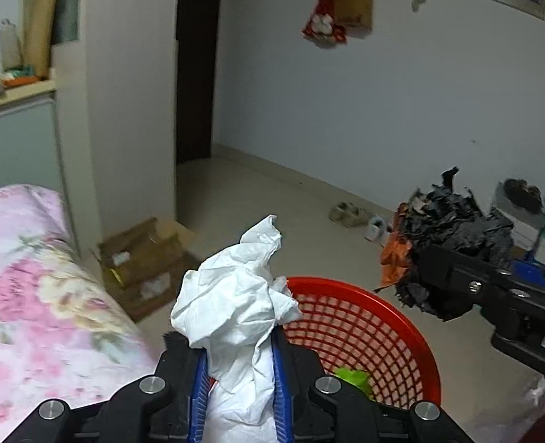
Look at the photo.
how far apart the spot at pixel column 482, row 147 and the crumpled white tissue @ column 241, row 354 Roughly 176.3 cm
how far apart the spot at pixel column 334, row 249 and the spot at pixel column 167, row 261 Roughly 84.3 cm
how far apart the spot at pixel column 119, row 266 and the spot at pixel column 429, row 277 Roughly 98.4 cm
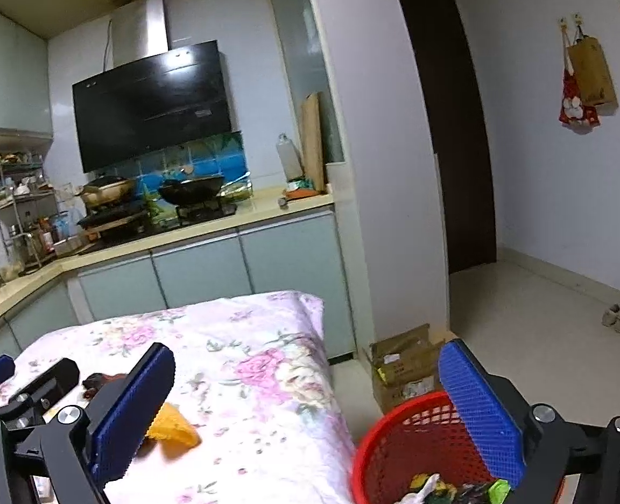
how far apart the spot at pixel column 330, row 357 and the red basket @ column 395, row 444 Roughly 118.5 cm
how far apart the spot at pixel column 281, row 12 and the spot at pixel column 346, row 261 Roughly 128.4 cm
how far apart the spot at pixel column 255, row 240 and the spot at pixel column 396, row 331 Roughly 63.8 cm
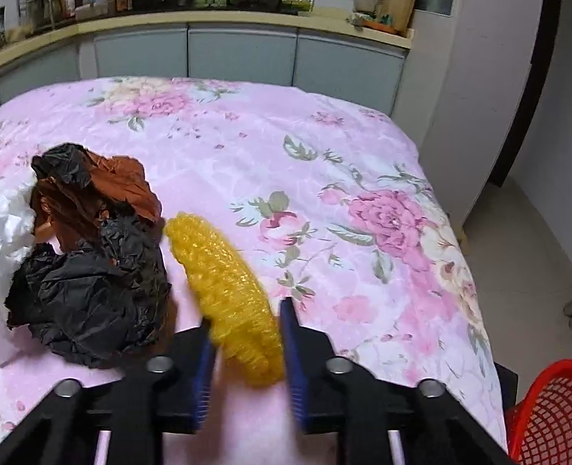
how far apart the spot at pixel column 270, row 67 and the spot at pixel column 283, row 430 Roughly 102.2 cm
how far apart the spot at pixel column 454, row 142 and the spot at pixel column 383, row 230 Roughly 80.1 cm
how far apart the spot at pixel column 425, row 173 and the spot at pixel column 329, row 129 Roughly 69.7 cm
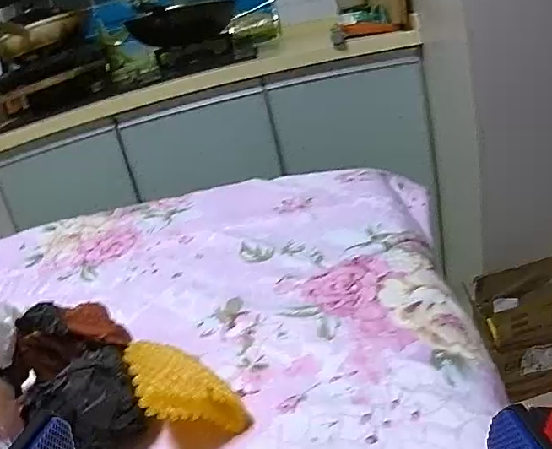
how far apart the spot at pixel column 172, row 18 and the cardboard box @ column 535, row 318 Roughly 110.4 cm
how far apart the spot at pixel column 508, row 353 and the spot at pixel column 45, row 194 Roughly 115.9 cm
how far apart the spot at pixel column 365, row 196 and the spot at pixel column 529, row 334 Roughly 66.5 cm
